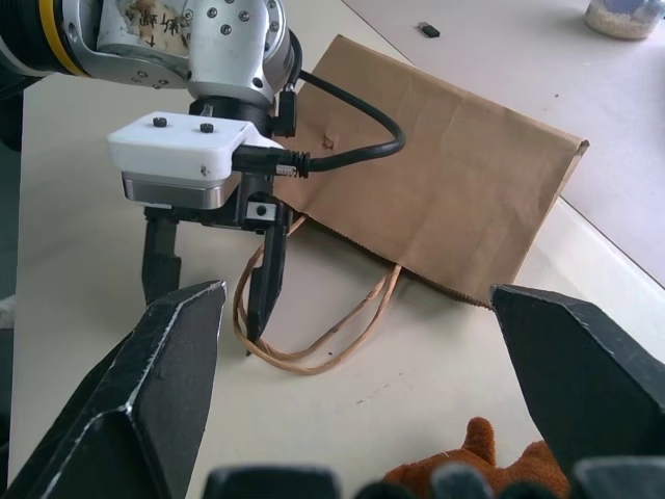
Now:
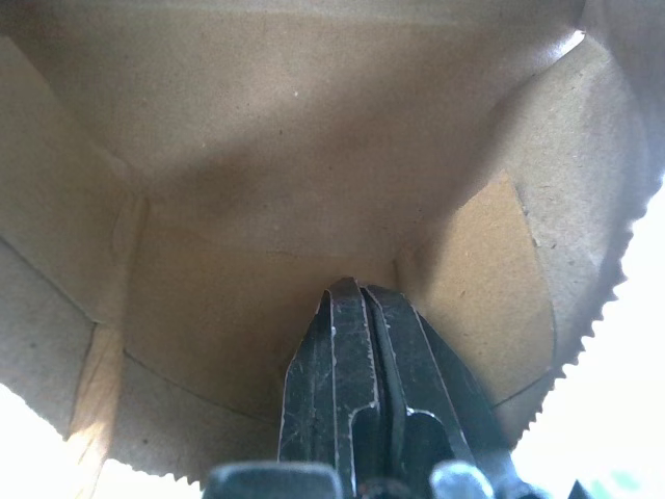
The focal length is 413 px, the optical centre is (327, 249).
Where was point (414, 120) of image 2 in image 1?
[480, 195]
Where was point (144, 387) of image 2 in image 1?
[374, 244]
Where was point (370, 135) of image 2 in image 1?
[463, 195]
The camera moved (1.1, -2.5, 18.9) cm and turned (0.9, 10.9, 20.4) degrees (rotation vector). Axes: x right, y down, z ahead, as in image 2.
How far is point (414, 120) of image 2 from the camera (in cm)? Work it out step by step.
Same point in image 1: (480, 195)
Lens distortion: small
Corrected for the turn = (480, 195) rotated by (-0.9, -10.9, -20.4) degrees = (371, 170)
Shift in y = 170 - 120 = 50 px
Pixels from centre = 170 - 249 = -79 px
Depth = (focal length * move down - pixels from centre * move ahead) / shift = (413 * (-2.5) - (-79) * 18.9) / 50 = (-1032.5 - (-1493.1)) / 50 = 460.6 / 50 = 9.2 cm
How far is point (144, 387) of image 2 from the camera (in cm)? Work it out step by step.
Same point in image 1: (374, 244)
Lens distortion: small
Corrected for the turn = (374, 244) rotated by (-0.9, -10.9, -20.4) degrees = (293, 248)
Shift in x = 293 - 144 = 149 px
Pixels from centre = 293 - 327 = -34 px
Depth = (focal length * move right - pixels from centre * move ahead) / shift = (413 * 1.1 - (-34) * 18.9) / 149 = (454.3 - (-642.6)) / 149 = 1096.9 / 149 = 7.4 cm
